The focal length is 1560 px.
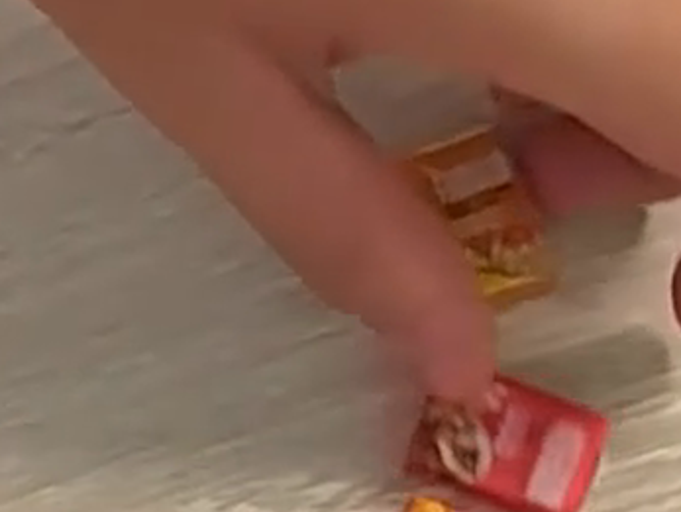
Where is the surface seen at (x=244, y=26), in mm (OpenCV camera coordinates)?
(-11, -27, 186)

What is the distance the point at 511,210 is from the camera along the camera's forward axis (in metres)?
0.23

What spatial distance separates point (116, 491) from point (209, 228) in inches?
1.69

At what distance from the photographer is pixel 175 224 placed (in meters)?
0.24

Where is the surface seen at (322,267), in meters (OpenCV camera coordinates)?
(-0.002, 0.002, 0.208)

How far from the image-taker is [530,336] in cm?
23.4

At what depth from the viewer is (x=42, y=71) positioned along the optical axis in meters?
0.26

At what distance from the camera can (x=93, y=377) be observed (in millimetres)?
236

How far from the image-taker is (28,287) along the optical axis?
24.2 cm

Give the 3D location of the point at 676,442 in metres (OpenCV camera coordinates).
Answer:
(0.049, 0.027, 0.225)

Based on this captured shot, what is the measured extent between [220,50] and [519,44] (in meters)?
0.04

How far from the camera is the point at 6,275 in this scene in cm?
24.3

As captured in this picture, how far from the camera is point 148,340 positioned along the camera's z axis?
23.7cm

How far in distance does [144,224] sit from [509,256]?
5.8 cm

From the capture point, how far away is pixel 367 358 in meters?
0.23

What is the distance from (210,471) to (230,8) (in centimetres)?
7.5

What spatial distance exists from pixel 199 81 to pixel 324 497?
0.217ft

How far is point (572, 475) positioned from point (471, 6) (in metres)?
0.07
